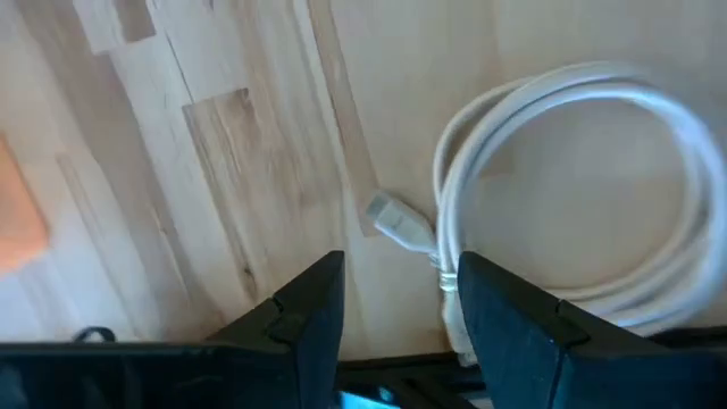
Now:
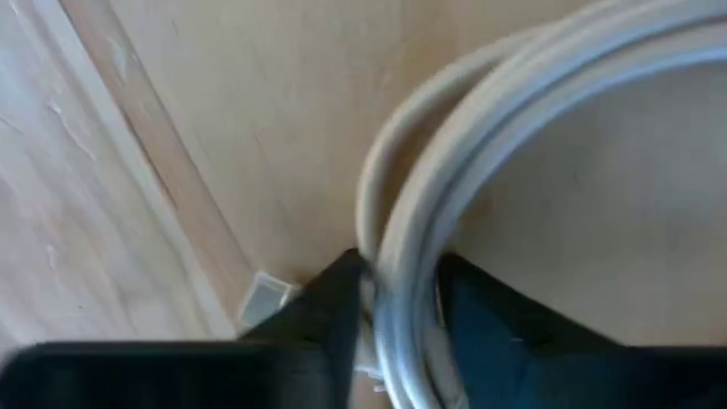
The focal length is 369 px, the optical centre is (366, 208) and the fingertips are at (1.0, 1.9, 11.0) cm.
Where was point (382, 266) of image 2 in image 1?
[445, 192]
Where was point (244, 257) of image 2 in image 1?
[376, 182]
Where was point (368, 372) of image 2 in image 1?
[429, 253]
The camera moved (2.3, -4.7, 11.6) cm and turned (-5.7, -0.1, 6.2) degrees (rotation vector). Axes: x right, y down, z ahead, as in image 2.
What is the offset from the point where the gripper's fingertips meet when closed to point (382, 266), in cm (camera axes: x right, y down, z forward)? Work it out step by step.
Same point in image 1: (445, 192)
Lens distortion: small
Without the rotation = (445, 192) rotated by (5.7, 0.1, -6.2) degrees = (442, 146)
Shift in y = 146 - 266 = -120 px
Pixels from centre = 146 - 208 = -62 px
Depth = (focal length * move down - pixels from centre * move ahead) / shift = (369 * (-4.7) - (-62) * 11.6) / (-120) = (-1734.3 - (-719.2)) / (-120) = -1015.1 / (-120) = 8.5 cm
Right of the camera = (x - centre x) * depth / focal length = (382 - 366) * 8.5 / 369 = 0.4 cm
Down from the camera = (y - centre y) * depth / focal length = (266 - 208) * 8.5 / 369 = 1.3 cm
From the fingertips = (right, down, depth) - fingertips = (0.4, 1.3, 8.5) - (1.0, 1.9, 11.0) = (-0.6, -0.6, -2.5) cm
Would the fingertips close on that exact spot? maybe
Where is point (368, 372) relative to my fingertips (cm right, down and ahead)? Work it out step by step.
Same point in image 1: (429, 253)
Lens distortion: small
Without the rotation = (429, 253) rotated by (5.7, 0.1, -6.2) degrees = (432, 209)
Shift in y = 209 - 372 = -163 px
Pixels from centre = 209 - 208 = 1 px
Depth = (focal length * move down - pixels from centre * move ahead) / shift = (369 * (-4.7) - 1 * 11.6) / (-163) = (-1734.3 - 11.6) / (-163) = -1745.9 / (-163) = 10.7 cm
Right of the camera = (x - centre x) * depth / focal length = (368 - 366) * 10.7 / 369 = 0.1 cm
Down from the camera = (y - centre y) * depth / focal length = (372 - 208) * 10.7 / 369 = 4.8 cm
From the fingertips = (right, down, depth) - fingertips = (0.1, 4.8, 10.7) - (1.0, 1.9, 11.0) = (-0.9, 2.9, -0.3) cm
Would the fingertips close on that exact spot? no
